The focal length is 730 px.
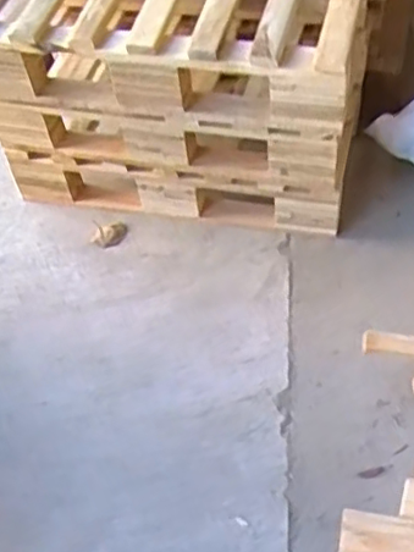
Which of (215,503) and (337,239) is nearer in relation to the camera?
(215,503)

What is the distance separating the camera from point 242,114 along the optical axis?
4.276ft

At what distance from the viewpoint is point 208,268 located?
141.0cm

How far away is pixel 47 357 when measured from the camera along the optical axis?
1287mm

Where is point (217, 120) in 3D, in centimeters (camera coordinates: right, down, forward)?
(2.0, -27.6, 130.5)

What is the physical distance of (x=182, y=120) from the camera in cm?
129.4

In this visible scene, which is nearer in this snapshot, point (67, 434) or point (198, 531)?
point (198, 531)

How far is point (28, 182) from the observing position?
154.4 cm

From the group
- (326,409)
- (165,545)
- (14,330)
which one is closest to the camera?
(165,545)

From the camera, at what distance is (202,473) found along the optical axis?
1.12 metres

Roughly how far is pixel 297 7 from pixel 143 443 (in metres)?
0.78

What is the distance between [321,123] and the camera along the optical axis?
119.2cm

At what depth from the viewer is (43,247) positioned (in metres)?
1.50

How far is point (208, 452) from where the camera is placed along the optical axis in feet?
3.74

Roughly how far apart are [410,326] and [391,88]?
610 millimetres

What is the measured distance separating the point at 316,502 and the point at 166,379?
0.32 metres

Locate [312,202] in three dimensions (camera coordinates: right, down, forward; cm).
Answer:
(19.4, -13.6, 134.7)

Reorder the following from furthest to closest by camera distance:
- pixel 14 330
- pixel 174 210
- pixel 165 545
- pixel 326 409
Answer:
pixel 174 210, pixel 14 330, pixel 326 409, pixel 165 545

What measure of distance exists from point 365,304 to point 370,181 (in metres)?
0.33

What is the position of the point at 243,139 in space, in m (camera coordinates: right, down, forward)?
(0.066, -0.245, 1.326)

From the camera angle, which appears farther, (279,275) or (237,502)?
(279,275)

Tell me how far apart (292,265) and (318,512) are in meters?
0.48

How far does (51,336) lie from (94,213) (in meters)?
0.34
